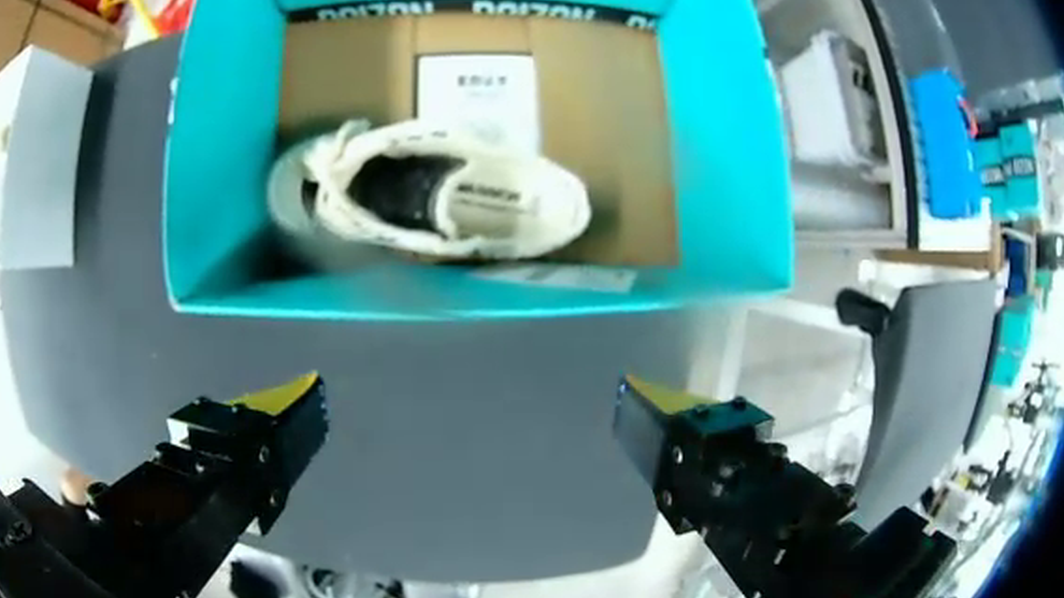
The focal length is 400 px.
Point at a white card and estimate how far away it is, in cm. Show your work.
Position in the image: (483, 96)
Edges: (417, 103), (537, 103)
Span in pixels = 537 - 417 = 120 px
Actual span: about 11.0 cm
Depth = focal length * actual span / span in pixels = 400 * 11.0 / 120 = 36.7 cm
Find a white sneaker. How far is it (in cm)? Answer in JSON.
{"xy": [412, 185], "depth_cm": 27.1}
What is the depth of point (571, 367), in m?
0.35
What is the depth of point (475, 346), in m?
0.35
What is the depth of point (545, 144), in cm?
34.6
